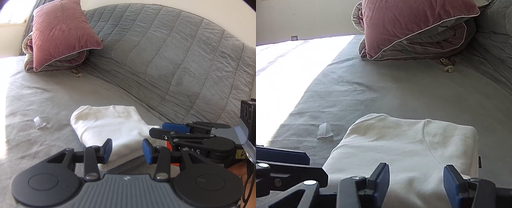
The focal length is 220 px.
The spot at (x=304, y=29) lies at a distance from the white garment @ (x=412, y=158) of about 2608 mm.
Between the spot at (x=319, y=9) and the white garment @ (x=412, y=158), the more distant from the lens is the spot at (x=319, y=9).
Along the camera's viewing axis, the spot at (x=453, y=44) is 856 mm out.
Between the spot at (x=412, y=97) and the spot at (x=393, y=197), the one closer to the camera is the spot at (x=393, y=197).
